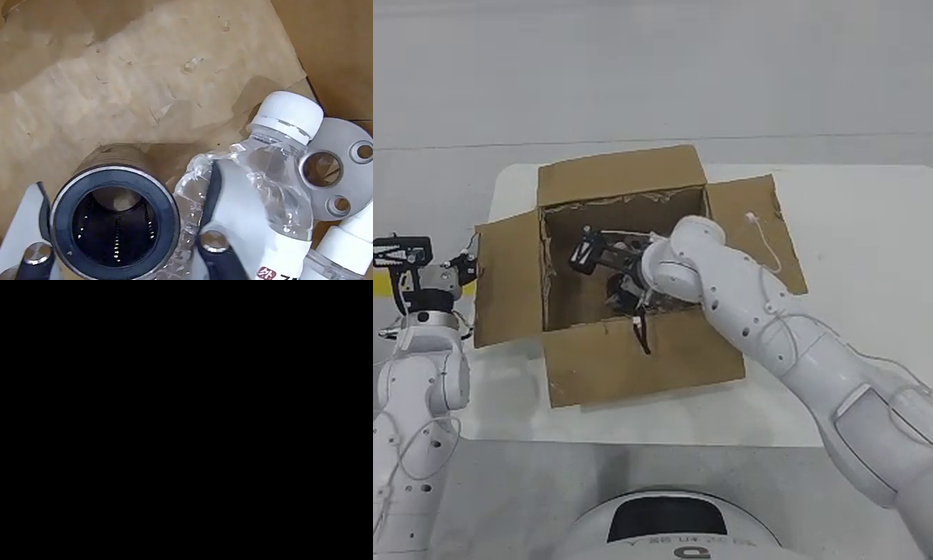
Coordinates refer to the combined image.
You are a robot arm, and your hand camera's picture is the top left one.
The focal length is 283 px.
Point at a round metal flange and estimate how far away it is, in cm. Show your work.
Location: (347, 167)
Edges: (323, 118), (358, 212)
Apparent size = sqrt((358 - 323)**2 + (212 - 118)**2) = 100 px
True size ~ 5.3 cm
Depth = focal length * true size / apparent size = 283 * 5.3 / 100 = 15.0 cm
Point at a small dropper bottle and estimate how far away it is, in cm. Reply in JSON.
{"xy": [338, 279], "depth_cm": 15.1}
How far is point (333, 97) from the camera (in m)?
0.16
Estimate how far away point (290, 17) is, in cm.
15.2
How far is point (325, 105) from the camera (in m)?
0.17
